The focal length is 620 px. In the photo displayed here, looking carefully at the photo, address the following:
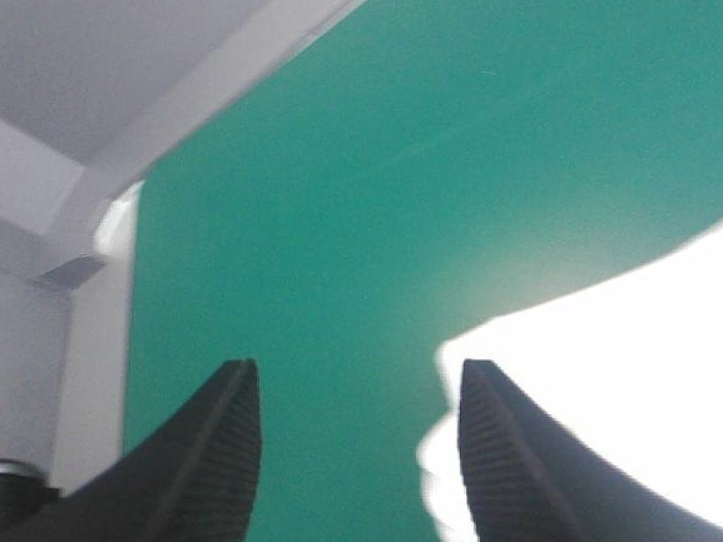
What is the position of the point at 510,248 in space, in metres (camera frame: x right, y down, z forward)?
(0.076, -0.012, 0.319)

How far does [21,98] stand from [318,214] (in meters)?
0.492

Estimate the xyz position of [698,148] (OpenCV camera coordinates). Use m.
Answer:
(0.151, -0.055, 0.282)

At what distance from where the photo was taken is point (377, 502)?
0.998 ft

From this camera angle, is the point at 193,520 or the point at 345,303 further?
the point at 345,303

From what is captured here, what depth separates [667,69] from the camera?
308mm

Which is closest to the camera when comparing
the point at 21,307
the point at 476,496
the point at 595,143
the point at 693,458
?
the point at 476,496

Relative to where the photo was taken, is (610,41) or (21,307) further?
(21,307)

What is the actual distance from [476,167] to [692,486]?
191mm

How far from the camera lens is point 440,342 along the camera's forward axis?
0.321 m

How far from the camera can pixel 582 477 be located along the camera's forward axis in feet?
0.261

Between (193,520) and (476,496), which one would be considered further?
(476,496)

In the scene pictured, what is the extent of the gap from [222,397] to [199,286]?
38.1 centimetres

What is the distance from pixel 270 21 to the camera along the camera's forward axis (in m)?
0.603

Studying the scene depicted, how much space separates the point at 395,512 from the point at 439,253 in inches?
5.27

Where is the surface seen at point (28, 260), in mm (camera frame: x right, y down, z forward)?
(-385, -12, 712)

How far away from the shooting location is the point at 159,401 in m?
0.442

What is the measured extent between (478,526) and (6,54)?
2.416 feet

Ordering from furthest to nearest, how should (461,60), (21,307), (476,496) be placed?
(21,307)
(461,60)
(476,496)

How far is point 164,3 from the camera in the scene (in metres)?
0.628

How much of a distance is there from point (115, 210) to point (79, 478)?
27.4 cm

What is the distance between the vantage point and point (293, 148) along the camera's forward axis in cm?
47.0

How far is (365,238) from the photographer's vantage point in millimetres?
383
